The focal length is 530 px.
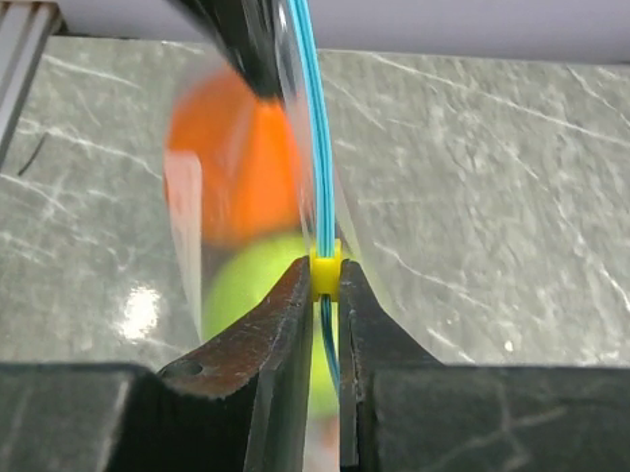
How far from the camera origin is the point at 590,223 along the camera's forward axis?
19.06 inches

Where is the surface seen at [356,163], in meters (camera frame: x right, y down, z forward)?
(0.040, -0.069, 0.498)

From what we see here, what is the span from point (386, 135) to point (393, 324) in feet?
1.44

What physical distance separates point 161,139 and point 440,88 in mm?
289

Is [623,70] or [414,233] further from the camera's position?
[623,70]

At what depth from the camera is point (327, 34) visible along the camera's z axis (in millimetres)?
586

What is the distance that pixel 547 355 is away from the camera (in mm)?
423

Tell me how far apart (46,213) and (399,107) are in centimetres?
34.1

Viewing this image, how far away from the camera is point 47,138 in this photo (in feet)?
1.61

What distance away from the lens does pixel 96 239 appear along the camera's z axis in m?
0.45

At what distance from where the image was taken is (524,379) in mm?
33

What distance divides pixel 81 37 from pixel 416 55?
370 mm

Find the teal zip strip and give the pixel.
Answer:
(304,64)

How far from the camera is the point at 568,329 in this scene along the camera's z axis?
0.43 meters

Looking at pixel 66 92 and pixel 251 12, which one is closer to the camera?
pixel 251 12

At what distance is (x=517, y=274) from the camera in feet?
1.49

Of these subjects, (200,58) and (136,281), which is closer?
(136,281)

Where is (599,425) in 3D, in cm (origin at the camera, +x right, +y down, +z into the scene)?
(1.7, 1.1, 3.1)
